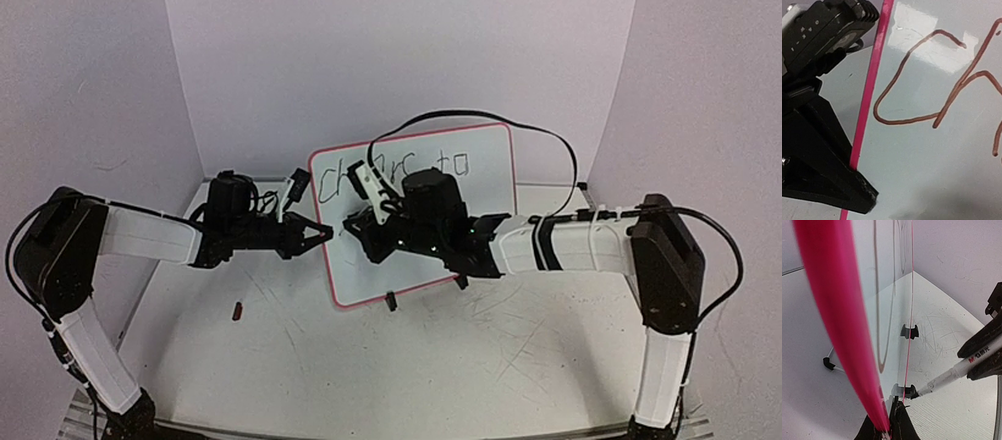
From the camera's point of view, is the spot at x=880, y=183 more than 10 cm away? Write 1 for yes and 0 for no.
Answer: 1
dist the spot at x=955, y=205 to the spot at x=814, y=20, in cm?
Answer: 12.5 cm
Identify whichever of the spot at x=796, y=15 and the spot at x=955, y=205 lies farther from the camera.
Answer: the spot at x=955, y=205
